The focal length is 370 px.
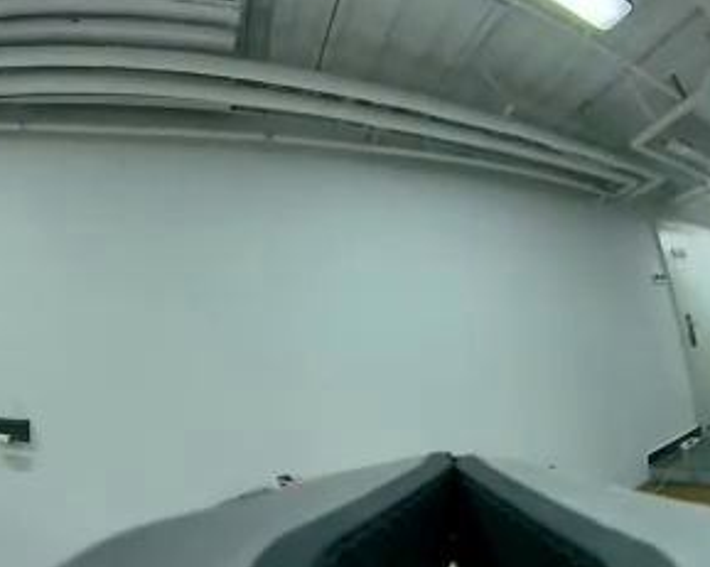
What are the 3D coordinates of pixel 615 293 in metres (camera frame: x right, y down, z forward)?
(1.935, 0.086, 2.333)

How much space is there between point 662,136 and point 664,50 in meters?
0.757

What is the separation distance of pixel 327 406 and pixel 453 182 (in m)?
1.502

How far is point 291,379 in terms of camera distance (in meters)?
1.661

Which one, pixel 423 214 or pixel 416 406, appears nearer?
pixel 416 406

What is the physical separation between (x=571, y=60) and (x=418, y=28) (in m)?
0.929

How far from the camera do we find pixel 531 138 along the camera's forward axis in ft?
6.218

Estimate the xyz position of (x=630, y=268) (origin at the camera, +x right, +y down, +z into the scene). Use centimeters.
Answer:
(221.3, -11.5, 247.0)

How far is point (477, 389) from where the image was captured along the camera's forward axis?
1843 millimetres

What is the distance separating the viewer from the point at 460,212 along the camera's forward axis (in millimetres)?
2162

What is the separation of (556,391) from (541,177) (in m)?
1.429

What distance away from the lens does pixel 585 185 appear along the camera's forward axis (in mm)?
2356

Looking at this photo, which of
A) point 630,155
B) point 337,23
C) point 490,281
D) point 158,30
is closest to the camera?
point 158,30

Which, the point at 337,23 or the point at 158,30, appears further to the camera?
the point at 337,23

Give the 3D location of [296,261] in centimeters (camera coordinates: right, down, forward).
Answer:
(-28.5, -10.5, 182.8)

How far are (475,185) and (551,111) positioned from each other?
787 mm

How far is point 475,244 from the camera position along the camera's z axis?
211.8 centimetres

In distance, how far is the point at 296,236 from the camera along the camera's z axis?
1867 mm

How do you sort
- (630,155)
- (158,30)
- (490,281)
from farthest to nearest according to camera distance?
(630,155), (490,281), (158,30)

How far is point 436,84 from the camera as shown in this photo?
79.96 inches

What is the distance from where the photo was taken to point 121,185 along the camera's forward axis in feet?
5.661

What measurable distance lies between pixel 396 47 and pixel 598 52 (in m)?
1.179

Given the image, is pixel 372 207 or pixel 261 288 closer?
pixel 261 288
